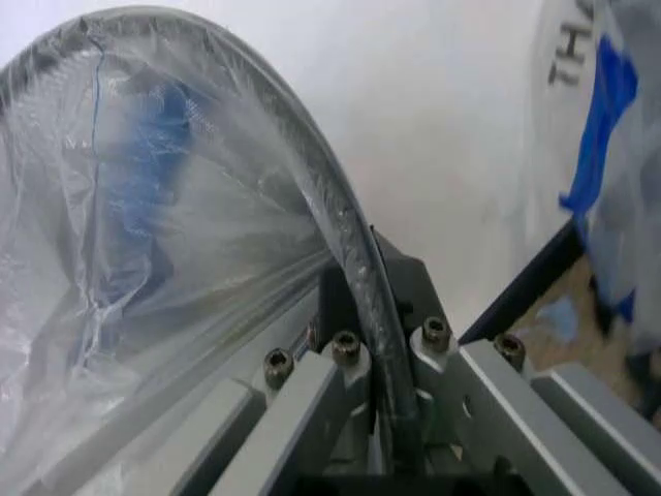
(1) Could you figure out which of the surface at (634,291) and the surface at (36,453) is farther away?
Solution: the surface at (634,291)
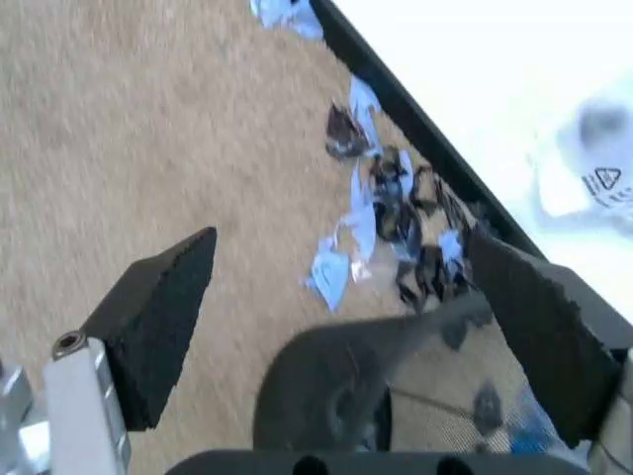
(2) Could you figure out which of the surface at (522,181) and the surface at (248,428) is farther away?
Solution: the surface at (522,181)
